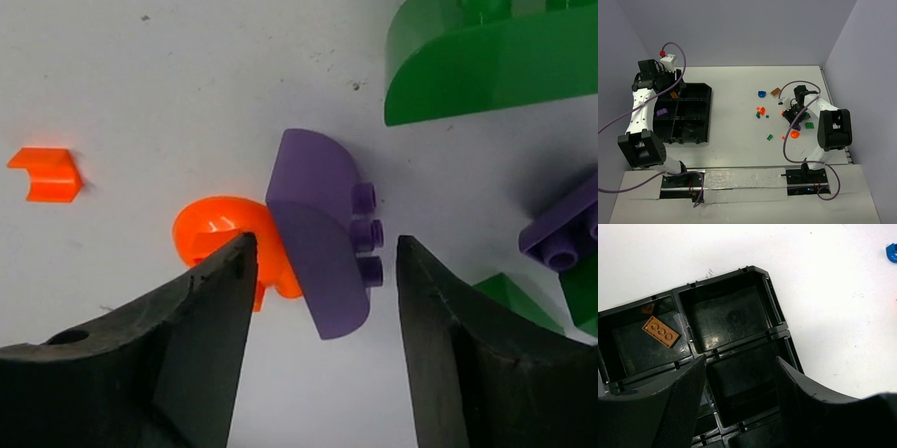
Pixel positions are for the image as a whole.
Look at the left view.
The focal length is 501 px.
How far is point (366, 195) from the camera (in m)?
0.148
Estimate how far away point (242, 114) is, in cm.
14.6
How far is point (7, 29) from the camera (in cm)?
13.4
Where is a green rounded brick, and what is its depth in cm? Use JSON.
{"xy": [502, 44], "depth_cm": 9.4}
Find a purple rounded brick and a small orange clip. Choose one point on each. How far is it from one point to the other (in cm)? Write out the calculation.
Purple rounded brick: pixel (322, 229), depth ≈ 13.1 cm
Small orange clip: pixel (46, 175), depth ≈ 16.0 cm
Gap across the image ≈ 9.2 cm
Depth gap = 16.0 - 13.1 = 2.9 cm
Total distance = √(gap across the image² + depth gap²) = √(9.2² + 2.9²) = 9.6 cm
